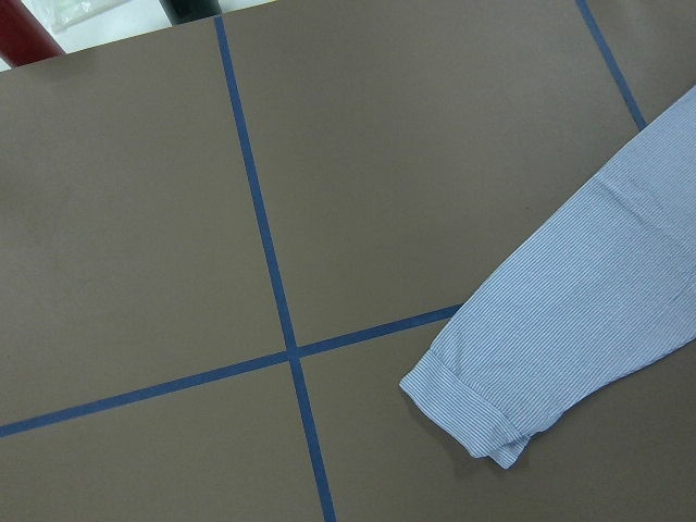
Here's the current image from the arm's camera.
**what is distance of pixel 114,432 to the camera**
46.0 centimeters.

**If you stretched a string from pixel 290,408 straight to the blue tape lines at 287,353, how long would it be?**
4.9 centimeters.

**What's the z-distance of pixel 36,407 from the camera?**
47.0 centimeters.

**Is the separation between the blue tape lines at 287,353 and the camera under 77 centimeters?**
Yes.

**What's the camera depth reading for pixel 477,57?**
55.2 centimeters.

**What's the range from the camera to pixel 76,34?**
71.4 centimeters.

**Taking 30 centimeters as the threshold, is pixel 588,196 beyond it from the camera?**
Yes.

**How distant is pixel 114,432 from pixel 36,407?**
8.1 centimeters.

